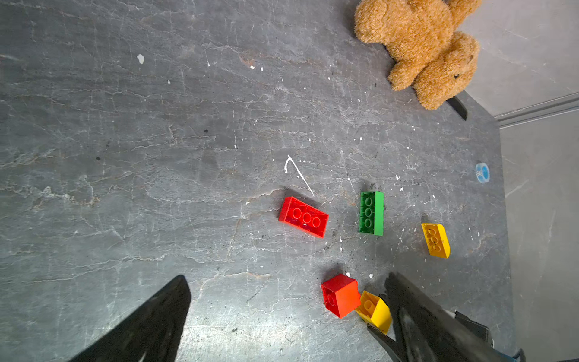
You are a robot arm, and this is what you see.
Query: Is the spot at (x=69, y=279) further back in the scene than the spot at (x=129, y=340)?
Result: Yes.
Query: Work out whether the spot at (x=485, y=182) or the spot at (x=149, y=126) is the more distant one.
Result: The spot at (x=485, y=182).
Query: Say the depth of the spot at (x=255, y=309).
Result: 24.3cm.
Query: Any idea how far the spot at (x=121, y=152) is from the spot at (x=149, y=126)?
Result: 3.6cm.
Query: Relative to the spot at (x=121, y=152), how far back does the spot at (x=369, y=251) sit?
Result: 13.6cm.
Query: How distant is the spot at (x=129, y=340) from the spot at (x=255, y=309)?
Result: 21.0cm.
